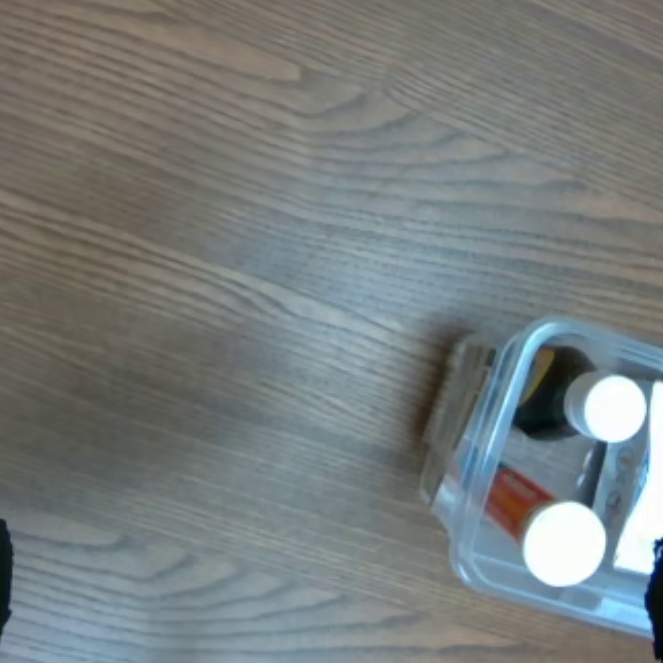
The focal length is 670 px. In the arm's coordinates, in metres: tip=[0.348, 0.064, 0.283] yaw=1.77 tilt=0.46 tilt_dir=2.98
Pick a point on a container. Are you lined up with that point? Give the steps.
Container: at (474, 439)
Where the gripper would land: (238, 364)
Offset right in the picture ≈ 0.108 m
Offset up in the picture ≈ -0.028 m
Picture right, in the arm's axes = (cos(yaw), sin(yaw)) = (cos(1.77), sin(1.77)) = (-0.198, 0.980)
Picture up, in the arm's axes = (-sin(yaw), cos(yaw)) = (-0.980, -0.198)
Move = offset right × picture right + offset up × picture up = 0.108 × (-0.198, 0.980) + (-0.028) × (-0.980, -0.198) = (0.006, 0.111) m
Target = tip + move = (0.348, 0.064) + (0.006, 0.111) = (0.354, 0.175) m
Length of the move = √(0.006² + 0.111²) = 0.111 m
Lined up (within 0.02 m)? 0.111 ≥ 0.02, so no
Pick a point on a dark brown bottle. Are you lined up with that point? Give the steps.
Dark brown bottle: at (561, 361)
Where the gripper would land: (238, 364)
Offset right in the picture ≈ 0.159 m
Offset up in the picture ≈ 0.007 m
Picture right, in the arm's axes = (cos(yaw), sin(yaw)) = (cos(1.77), sin(1.77)) = (-0.198, 0.980)
Picture up, in the arm's axes = (-sin(yaw), cos(yaw)) = (-0.980, -0.198)
Move = offset right × picture right + offset up × picture up = 0.159 × (-0.198, 0.980) + 0.007 × (-0.980, -0.198) = (-0.038, 0.154) m
Target = tip + move = (0.348, 0.064) + (-0.038, 0.154) = (0.310, 0.218) m
Length of the move = √((-0.038)² + 0.154²) = 0.159 m
Lined up (within 0.02 m)? 0.159 ≥ 0.02, so no
